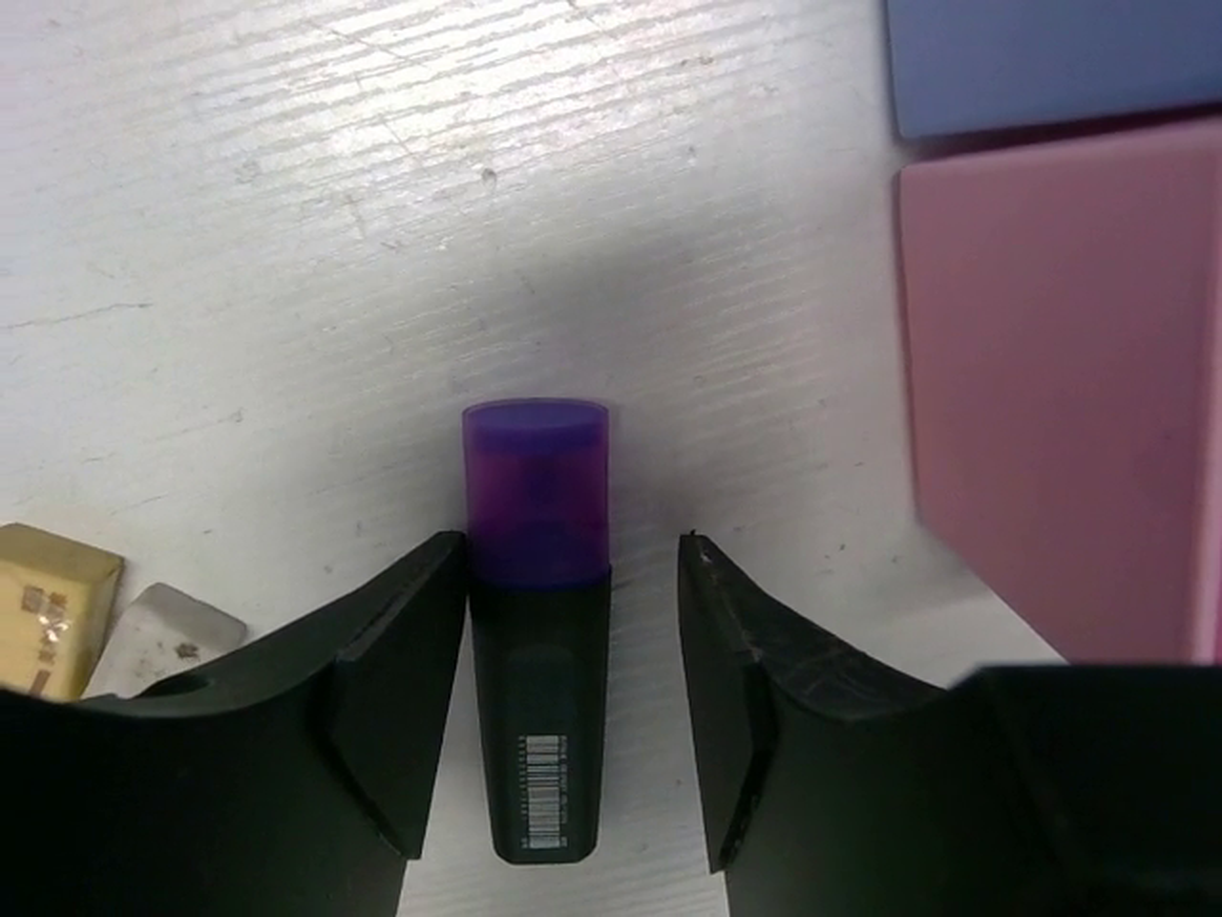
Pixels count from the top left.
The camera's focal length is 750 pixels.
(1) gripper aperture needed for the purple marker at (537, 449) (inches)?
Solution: 1.0 in.
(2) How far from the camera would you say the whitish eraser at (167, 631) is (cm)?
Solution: 14.2 cm.
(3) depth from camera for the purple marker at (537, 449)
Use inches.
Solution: 5.0 in.
